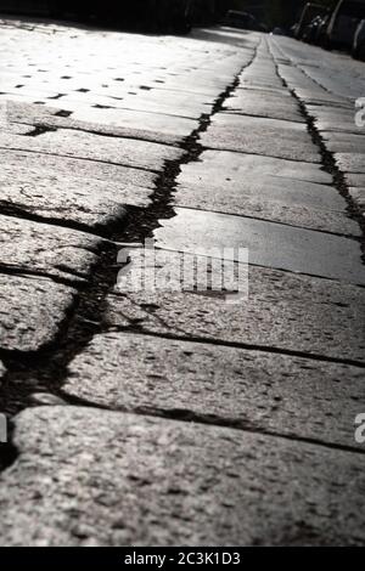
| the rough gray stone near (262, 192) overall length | 26 cm |
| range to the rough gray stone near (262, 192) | 173 cm |
